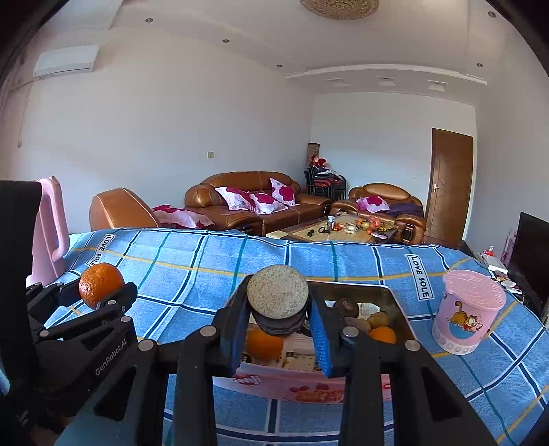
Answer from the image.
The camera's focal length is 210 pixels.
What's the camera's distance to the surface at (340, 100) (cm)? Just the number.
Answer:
371.8
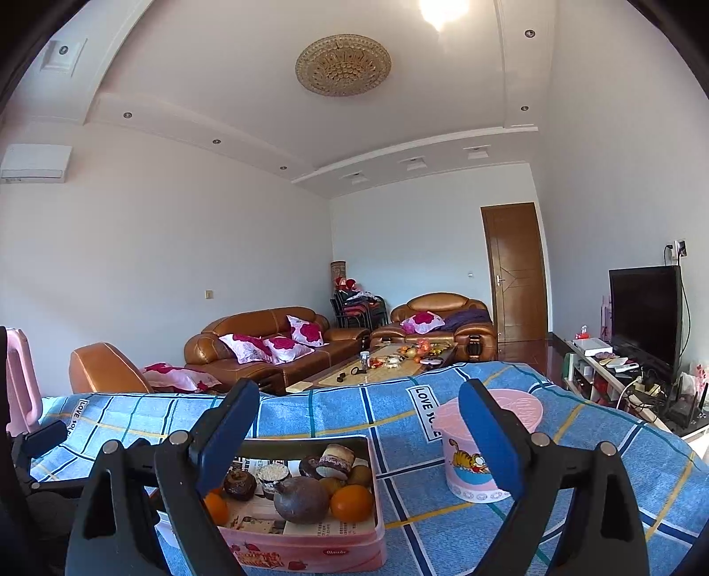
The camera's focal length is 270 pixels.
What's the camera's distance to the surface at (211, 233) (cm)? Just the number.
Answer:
263.6
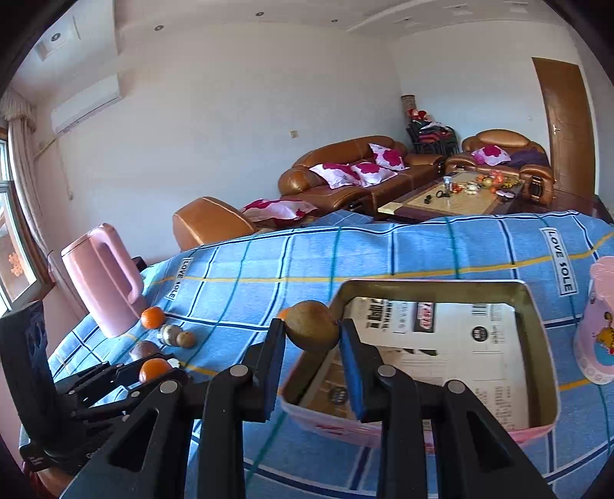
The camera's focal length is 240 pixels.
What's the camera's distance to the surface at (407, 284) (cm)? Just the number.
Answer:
22.4
